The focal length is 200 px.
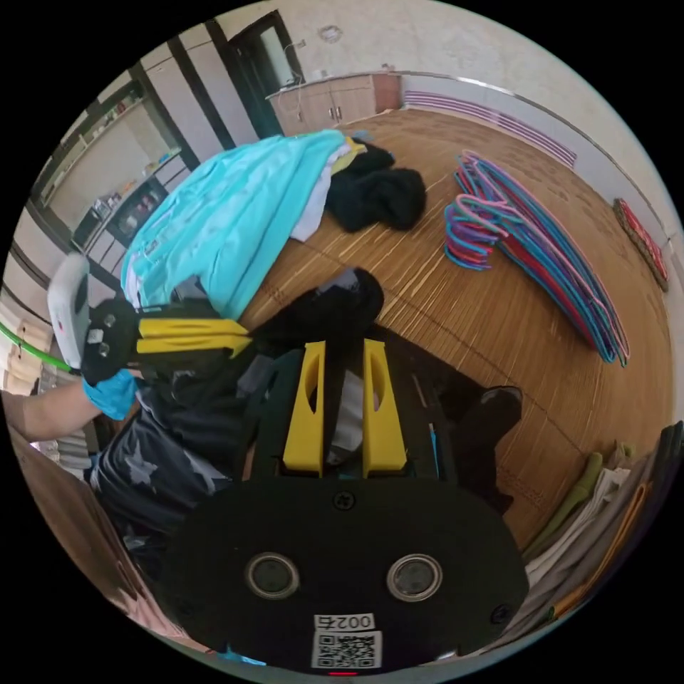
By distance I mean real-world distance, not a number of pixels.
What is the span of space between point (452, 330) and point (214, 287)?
0.33 meters

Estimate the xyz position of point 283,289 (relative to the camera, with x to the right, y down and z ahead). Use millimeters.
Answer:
(-89, -82, 283)

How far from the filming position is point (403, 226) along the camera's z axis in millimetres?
276

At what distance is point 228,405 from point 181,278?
227 millimetres

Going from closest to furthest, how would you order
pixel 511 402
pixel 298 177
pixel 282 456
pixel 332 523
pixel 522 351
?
pixel 332 523
pixel 282 456
pixel 511 402
pixel 522 351
pixel 298 177

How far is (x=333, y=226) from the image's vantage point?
31.6 centimetres

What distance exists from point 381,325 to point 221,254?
25.1 cm

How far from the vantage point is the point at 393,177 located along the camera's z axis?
0.24 meters

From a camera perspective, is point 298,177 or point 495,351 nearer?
point 495,351

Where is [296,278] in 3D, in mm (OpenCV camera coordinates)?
(-72, -100, 286)

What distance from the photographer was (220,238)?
26.0 centimetres

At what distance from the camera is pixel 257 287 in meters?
0.28

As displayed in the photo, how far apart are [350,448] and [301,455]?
14.4 centimetres

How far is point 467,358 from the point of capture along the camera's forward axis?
8.32 inches

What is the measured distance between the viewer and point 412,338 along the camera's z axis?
229 millimetres

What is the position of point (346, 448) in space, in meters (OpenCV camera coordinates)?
(0.003, 0.105, 0.185)

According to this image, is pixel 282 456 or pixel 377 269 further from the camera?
pixel 377 269

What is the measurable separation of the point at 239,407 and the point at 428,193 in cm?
50.8

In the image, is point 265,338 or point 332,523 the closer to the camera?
point 332,523

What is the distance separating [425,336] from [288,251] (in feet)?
0.84

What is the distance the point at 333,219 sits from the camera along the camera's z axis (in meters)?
0.32

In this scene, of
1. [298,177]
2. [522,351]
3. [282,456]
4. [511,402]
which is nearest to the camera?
[282,456]

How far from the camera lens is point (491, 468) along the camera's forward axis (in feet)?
0.48
